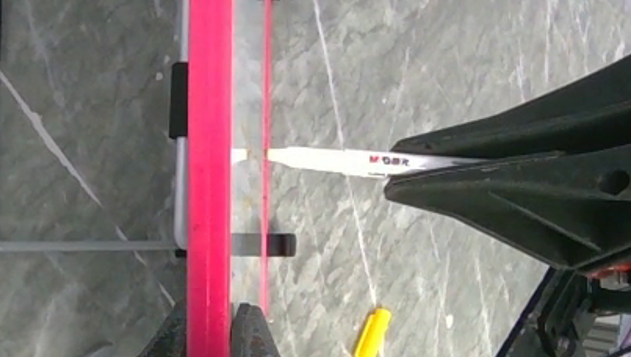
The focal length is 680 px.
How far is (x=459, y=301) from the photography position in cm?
54.0

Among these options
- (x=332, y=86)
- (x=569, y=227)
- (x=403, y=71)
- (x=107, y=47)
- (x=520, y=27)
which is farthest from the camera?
(x=520, y=27)

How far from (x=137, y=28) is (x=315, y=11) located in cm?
13.0

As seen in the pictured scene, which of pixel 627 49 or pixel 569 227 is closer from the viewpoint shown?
pixel 569 227

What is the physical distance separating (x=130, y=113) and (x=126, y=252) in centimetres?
7.1

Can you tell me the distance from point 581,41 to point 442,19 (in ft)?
0.737

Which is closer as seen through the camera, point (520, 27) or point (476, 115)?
point (476, 115)

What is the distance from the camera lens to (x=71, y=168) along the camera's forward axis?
316 mm

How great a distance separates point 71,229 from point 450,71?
1.069 feet

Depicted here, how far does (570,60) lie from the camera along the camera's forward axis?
668 millimetres

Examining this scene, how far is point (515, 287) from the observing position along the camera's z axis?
0.602 meters

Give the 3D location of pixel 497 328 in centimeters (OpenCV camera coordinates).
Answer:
(15.2, 12.7, 58.0)

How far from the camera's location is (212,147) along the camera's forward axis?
0.100m

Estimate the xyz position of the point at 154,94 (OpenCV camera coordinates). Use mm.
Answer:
(-84, -43, 349)

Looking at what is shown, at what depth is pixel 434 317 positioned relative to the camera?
51.8cm

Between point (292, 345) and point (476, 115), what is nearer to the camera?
point (292, 345)

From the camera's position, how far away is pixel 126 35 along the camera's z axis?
0.339 m

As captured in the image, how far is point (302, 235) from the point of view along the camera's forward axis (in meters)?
0.423

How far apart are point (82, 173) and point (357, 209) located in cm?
19.9

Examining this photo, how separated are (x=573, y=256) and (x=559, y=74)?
1.406ft

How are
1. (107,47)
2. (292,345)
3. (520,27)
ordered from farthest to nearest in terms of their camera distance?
(520,27) → (292,345) → (107,47)

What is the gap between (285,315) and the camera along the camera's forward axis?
0.412m

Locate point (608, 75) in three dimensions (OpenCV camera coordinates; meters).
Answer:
(0.095, -0.033, 0.234)
